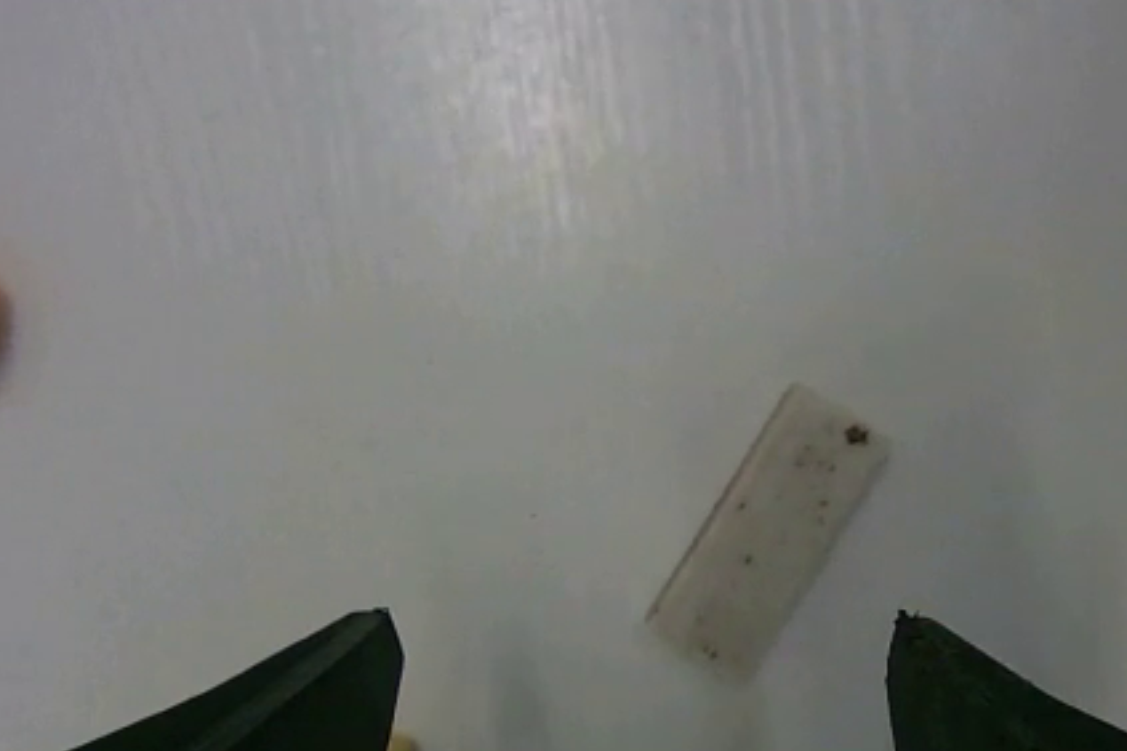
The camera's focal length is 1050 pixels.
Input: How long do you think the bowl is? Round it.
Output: No bowl in view, so I can't say.
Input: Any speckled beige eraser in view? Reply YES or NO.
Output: YES
